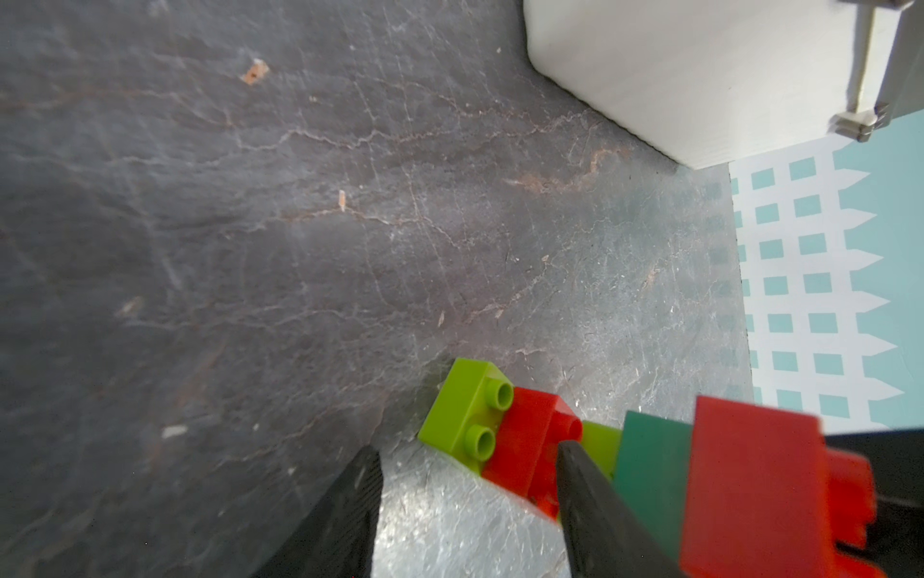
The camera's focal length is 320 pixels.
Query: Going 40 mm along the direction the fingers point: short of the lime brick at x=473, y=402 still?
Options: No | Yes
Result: No
